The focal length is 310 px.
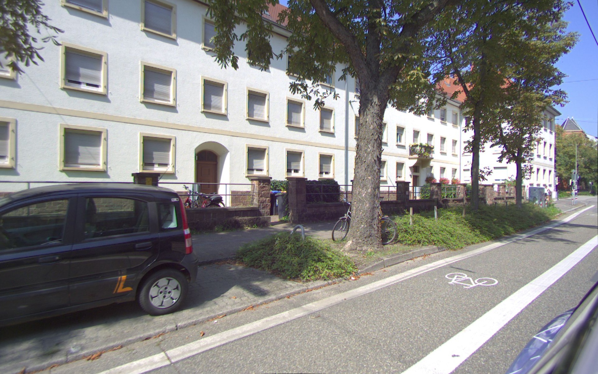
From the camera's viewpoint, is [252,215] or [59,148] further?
[59,148]

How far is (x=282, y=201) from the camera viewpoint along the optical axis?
40.8 feet

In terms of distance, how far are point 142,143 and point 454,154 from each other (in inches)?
1210

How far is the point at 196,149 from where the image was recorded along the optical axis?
1515 cm

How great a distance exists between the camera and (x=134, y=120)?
43.4 ft

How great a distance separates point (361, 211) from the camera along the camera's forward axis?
7.01 meters

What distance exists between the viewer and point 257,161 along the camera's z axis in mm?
17429

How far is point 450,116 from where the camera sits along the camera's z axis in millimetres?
32396

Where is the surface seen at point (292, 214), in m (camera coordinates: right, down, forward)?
(-0.10, 1.10, 11.41)

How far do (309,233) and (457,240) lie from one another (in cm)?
394

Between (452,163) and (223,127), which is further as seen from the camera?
(452,163)

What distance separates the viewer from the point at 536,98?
45.0 ft

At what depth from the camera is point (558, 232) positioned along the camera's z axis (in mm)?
10460

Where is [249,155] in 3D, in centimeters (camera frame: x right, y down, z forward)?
(-254, -148, 1709)

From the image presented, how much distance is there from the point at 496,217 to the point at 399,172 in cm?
1616

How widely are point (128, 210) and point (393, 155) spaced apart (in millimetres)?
24486

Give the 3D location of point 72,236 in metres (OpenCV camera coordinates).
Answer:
(-2.33, 0.53, 3.23)

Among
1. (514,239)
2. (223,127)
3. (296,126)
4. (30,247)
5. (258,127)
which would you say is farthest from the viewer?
(296,126)

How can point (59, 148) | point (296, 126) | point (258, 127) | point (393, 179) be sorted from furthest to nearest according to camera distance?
1. point (393, 179)
2. point (296, 126)
3. point (258, 127)
4. point (59, 148)

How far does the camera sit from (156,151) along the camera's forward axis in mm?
13977

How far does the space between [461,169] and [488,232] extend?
90.6 ft

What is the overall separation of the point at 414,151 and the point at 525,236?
18.5 meters

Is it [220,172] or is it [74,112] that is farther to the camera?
[220,172]
